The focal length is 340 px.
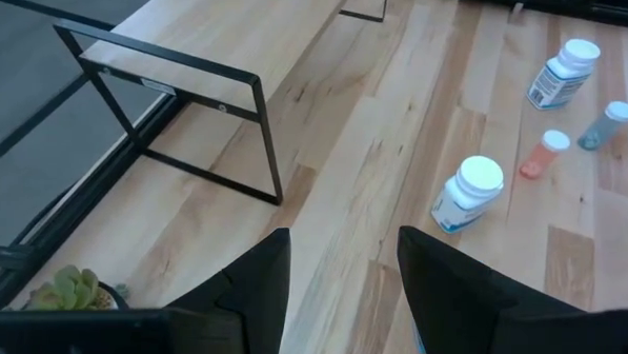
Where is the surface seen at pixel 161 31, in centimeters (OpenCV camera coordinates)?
(-15.3, -14.6, 34.1)

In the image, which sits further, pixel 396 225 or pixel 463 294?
pixel 396 225

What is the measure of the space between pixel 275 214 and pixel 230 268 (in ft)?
1.04

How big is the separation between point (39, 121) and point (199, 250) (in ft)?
6.23

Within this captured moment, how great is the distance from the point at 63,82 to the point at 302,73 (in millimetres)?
1988

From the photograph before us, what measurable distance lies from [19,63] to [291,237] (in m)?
2.48

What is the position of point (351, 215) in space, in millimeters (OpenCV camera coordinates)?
(43, 44, 390)

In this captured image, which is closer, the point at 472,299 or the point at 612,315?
the point at 612,315

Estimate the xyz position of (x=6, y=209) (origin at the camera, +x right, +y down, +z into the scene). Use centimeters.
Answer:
(-131.5, 13.7, 143.4)

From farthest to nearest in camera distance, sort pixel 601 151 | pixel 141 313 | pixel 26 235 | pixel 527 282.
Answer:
pixel 601 151 → pixel 26 235 → pixel 527 282 → pixel 141 313

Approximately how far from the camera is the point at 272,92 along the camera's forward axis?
290 millimetres

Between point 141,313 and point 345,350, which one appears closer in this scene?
point 141,313

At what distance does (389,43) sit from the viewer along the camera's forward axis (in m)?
0.57

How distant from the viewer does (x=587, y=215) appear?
38.3cm

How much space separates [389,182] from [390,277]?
117 mm

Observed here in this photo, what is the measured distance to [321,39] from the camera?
57.6 cm

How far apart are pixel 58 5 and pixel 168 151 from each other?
108.06 inches

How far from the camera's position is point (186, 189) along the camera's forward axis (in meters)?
0.41

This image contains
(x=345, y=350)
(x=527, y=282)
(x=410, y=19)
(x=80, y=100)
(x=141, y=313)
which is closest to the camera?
(x=141, y=313)

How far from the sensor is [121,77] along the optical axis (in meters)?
0.32

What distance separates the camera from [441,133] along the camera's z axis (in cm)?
45.6

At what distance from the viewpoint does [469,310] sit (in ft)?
0.21

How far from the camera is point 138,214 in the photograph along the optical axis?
0.40 m
